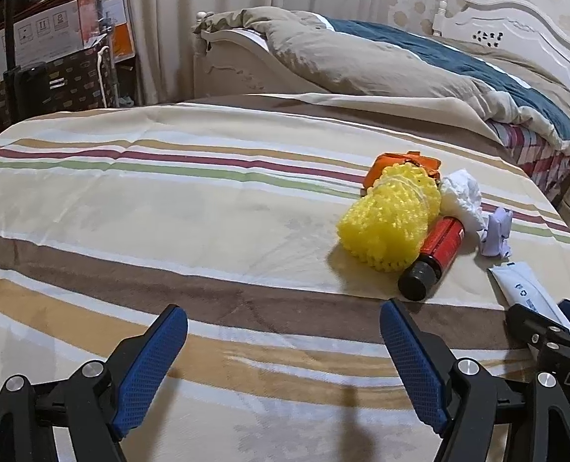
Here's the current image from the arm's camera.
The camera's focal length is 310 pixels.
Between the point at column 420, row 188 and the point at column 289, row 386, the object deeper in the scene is the point at column 420, row 188.
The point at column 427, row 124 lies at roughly 34 centimetres from the camera.
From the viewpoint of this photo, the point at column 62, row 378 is 11 centimetres away.
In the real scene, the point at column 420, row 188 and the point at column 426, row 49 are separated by 130 centimetres, point to point.
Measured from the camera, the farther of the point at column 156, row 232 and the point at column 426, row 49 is the point at column 426, row 49.
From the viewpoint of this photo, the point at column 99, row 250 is 17 centimetres away.
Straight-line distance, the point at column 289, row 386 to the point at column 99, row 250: 14 centimetres.
